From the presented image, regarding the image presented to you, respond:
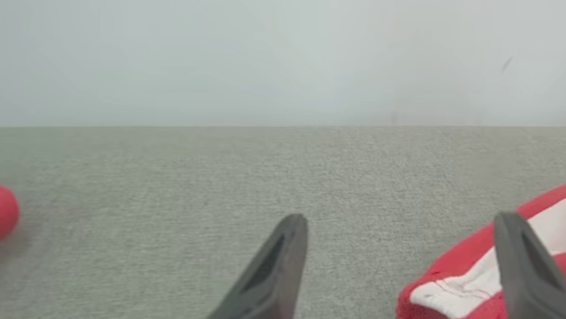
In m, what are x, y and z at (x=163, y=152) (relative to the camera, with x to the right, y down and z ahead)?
(-0.072, -0.003, 0.315)

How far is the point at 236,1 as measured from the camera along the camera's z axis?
1.521 ft

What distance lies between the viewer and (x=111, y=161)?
30.7cm

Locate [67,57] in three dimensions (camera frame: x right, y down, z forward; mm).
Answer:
(-193, -92, 490)

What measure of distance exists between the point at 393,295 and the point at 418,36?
349mm

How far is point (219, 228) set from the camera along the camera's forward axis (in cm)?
24.3

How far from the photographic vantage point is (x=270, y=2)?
463 millimetres

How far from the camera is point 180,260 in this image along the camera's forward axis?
223mm

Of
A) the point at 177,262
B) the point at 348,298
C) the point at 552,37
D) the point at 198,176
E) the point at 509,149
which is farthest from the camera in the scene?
the point at 552,37

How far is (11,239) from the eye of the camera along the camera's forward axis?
0.245 m

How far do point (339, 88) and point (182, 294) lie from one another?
0.342 metres

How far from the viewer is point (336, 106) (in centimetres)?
51.4

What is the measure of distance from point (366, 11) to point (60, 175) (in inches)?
12.15

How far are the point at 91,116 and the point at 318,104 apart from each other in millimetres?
225

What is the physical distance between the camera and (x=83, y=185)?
0.284 m

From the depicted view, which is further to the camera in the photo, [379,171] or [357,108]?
[357,108]

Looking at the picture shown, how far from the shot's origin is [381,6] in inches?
18.20

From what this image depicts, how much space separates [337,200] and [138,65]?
306 millimetres

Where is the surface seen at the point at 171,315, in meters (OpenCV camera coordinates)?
(-0.045, 0.064, 0.196)

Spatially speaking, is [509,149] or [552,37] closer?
[509,149]

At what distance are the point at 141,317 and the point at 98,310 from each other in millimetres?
18

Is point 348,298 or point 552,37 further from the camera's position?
point 552,37

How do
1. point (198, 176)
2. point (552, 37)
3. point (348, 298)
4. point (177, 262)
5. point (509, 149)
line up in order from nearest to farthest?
point (348, 298) < point (177, 262) < point (198, 176) < point (509, 149) < point (552, 37)
